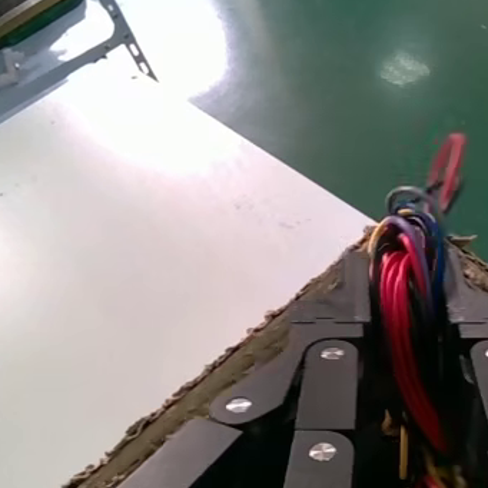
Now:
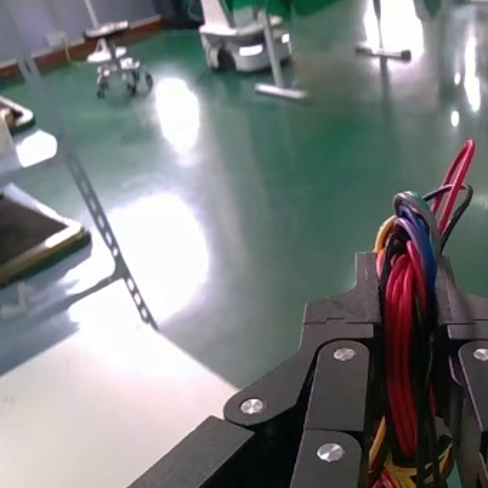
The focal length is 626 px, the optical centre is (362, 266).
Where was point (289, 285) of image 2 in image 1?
[315, 57]
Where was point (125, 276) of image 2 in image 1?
[127, 41]
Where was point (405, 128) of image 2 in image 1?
out of view
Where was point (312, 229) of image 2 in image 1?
out of view
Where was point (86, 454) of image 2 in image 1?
[81, 225]
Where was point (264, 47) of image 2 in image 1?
out of view
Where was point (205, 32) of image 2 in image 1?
out of view
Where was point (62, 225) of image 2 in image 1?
out of view
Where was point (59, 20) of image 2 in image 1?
out of view
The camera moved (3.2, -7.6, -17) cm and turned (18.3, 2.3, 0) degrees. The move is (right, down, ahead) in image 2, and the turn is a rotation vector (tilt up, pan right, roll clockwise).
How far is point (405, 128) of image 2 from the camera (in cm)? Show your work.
Match in image 1: out of view, so can't triangulate
Depth ≈ 314.6 cm
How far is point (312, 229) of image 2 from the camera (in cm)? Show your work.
Match in image 1: out of view, so can't triangulate
Depth ≈ 248.6 cm
